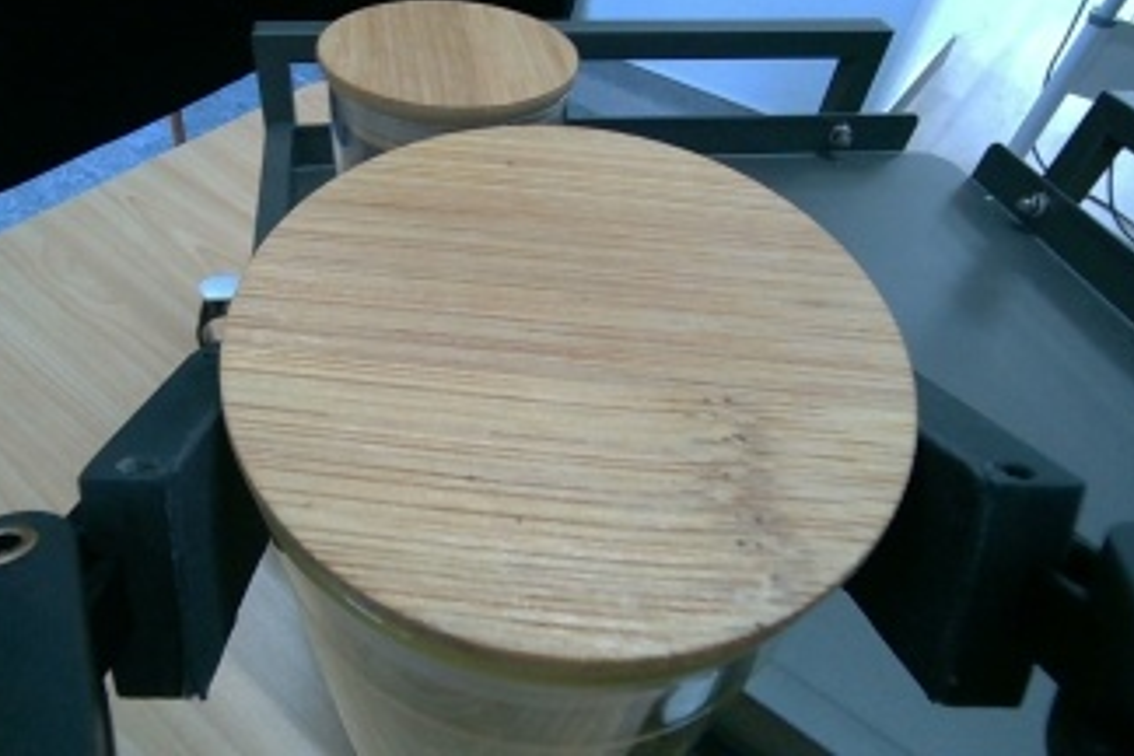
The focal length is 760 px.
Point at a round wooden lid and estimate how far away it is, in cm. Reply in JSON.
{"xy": [565, 390], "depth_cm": 6.0}
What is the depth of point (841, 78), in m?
0.318
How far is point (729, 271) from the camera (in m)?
0.069
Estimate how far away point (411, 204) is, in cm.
7.5
